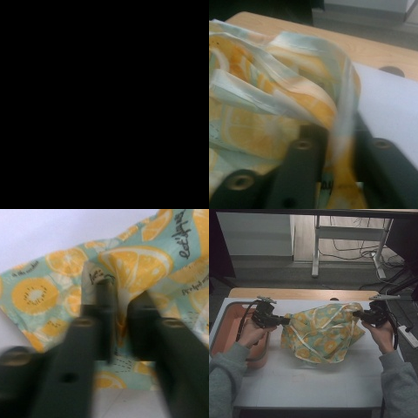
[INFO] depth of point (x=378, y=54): 367 mm.
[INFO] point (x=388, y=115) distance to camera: 250 mm.
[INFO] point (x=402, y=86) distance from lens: 281 mm.
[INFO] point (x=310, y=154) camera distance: 67 mm.
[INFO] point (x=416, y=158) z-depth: 211 mm.
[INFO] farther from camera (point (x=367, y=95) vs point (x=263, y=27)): Point (x=263, y=27).
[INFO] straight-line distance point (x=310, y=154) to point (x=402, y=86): 256 mm.
